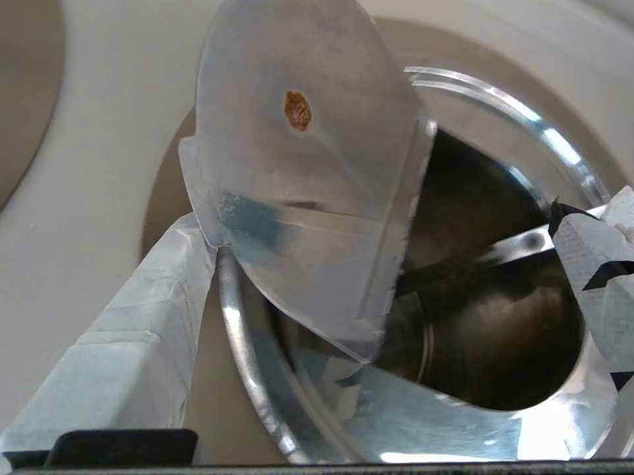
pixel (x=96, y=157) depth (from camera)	17 cm
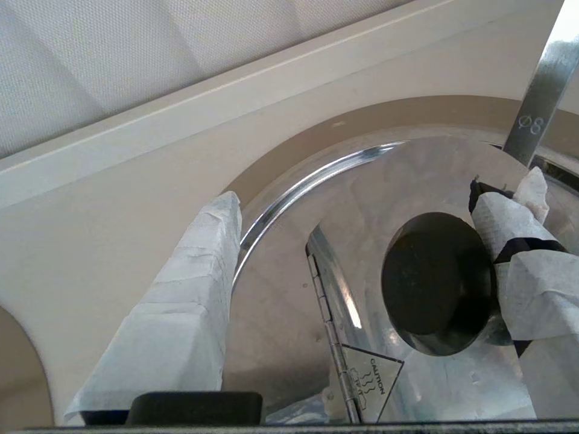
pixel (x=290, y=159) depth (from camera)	24 cm
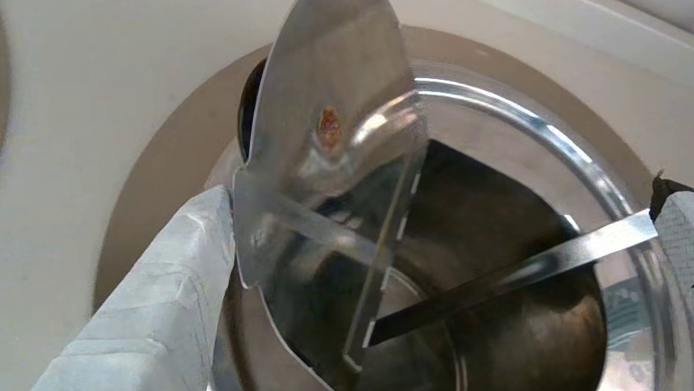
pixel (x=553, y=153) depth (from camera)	28 cm
